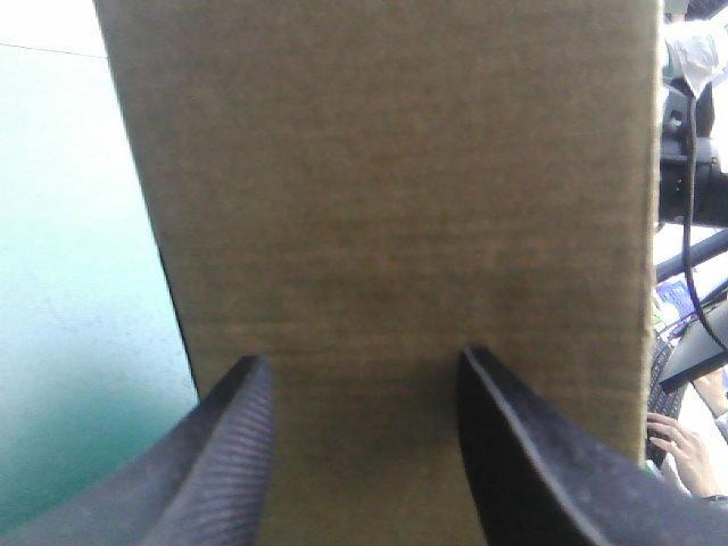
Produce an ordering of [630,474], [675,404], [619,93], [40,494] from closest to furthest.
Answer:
[630,474] < [619,93] < [40,494] < [675,404]

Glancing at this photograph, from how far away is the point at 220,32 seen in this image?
106mm

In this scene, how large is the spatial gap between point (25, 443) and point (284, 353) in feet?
1.033

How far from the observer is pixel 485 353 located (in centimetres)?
11.2

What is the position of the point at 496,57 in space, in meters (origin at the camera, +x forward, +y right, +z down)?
(0.100, 0.024, -0.033)

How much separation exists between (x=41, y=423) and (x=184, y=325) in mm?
307

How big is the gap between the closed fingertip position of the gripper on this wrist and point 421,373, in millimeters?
13

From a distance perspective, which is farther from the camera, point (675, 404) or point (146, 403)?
point (675, 404)

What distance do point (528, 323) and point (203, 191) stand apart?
0.072 meters

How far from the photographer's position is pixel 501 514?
3.62 inches

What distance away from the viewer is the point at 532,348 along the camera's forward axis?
0.116 metres

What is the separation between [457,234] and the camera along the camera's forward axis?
0.112 metres

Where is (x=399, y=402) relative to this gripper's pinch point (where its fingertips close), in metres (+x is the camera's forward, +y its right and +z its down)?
(0.006, 0.007, 0.004)

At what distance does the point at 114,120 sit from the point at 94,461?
1.047 ft

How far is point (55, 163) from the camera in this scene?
0.477m

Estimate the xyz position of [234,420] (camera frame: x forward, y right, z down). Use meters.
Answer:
(0.090, -0.020, 0.028)

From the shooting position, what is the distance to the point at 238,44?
106 mm

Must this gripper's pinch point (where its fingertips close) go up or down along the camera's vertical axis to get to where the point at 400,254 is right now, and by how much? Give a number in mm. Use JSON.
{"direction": "up", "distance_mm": 30}

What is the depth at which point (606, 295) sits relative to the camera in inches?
4.31

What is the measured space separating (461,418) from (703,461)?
42.83 inches

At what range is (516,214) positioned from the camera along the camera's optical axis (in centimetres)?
10.9

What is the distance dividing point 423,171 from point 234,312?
52 millimetres

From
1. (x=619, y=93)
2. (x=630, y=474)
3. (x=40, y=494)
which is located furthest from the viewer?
(x=40, y=494)

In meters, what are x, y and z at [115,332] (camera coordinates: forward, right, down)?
(0.428, -0.184, 0.066)

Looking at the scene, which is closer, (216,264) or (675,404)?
(216,264)

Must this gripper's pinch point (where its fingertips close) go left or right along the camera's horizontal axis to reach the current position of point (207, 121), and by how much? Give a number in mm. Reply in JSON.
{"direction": "left", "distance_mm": 32}

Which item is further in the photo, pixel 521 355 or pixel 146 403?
pixel 146 403
